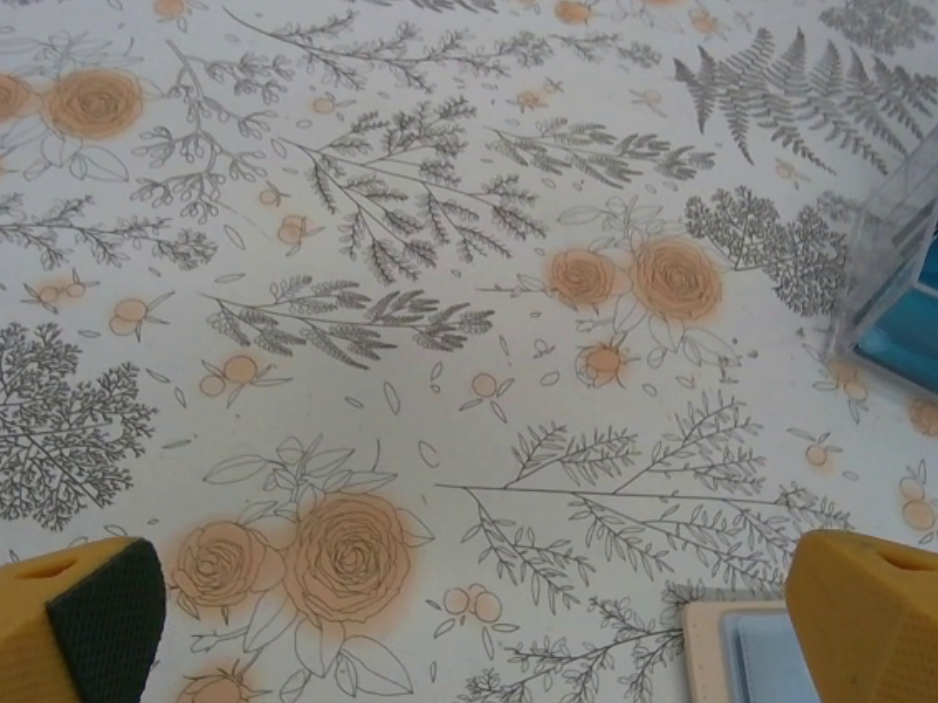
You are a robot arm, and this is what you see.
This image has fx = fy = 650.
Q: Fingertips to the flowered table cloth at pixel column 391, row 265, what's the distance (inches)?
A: 7.2 in
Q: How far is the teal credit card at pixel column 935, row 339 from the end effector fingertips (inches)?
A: 9.6 in
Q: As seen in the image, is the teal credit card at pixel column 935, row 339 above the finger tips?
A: yes
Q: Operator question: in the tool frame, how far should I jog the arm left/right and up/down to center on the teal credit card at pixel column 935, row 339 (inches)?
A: 7.1 in to the right, 1.6 in down
